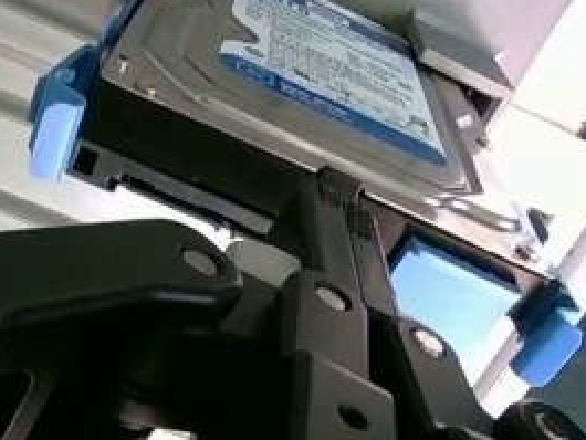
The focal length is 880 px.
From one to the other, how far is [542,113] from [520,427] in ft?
0.777

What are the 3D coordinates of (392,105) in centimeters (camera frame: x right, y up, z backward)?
(2.5, 2.9, -22.9)

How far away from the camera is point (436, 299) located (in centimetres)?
18.2

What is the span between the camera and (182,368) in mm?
107

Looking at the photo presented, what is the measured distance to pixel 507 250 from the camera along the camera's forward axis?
18.7cm

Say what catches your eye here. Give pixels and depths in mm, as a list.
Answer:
- disk [295, 54]: 227 mm

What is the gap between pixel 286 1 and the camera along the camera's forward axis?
27.1cm

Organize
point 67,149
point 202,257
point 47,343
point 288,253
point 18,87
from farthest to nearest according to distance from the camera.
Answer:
point 18,87, point 67,149, point 288,253, point 202,257, point 47,343

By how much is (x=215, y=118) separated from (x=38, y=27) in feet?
0.568

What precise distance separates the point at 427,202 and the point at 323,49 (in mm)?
74

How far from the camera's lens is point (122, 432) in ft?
0.347

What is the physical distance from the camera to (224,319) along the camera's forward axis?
0.365 ft

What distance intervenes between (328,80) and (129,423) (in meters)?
0.132

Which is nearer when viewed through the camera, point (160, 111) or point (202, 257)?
point (202, 257)

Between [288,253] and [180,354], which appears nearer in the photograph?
[180,354]

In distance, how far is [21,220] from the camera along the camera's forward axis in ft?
1.154

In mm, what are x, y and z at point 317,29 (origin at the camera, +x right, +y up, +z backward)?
(7, 54, -258)

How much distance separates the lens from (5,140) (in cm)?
33.6
